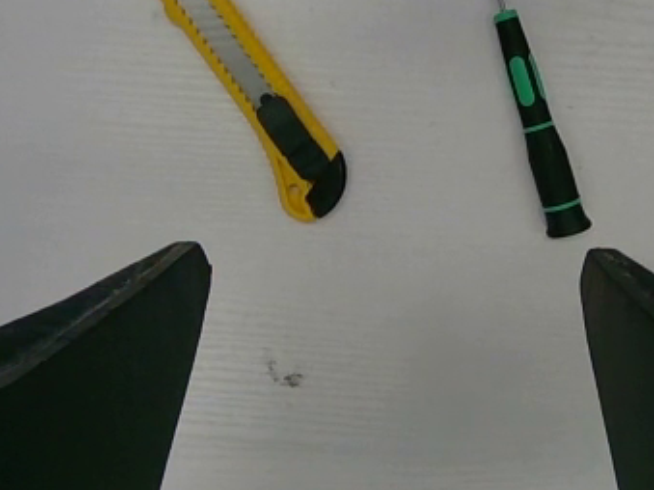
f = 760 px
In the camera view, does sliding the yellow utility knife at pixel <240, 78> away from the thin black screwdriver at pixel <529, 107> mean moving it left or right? left
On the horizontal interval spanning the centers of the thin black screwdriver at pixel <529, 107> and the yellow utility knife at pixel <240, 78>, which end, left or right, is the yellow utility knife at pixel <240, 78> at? left
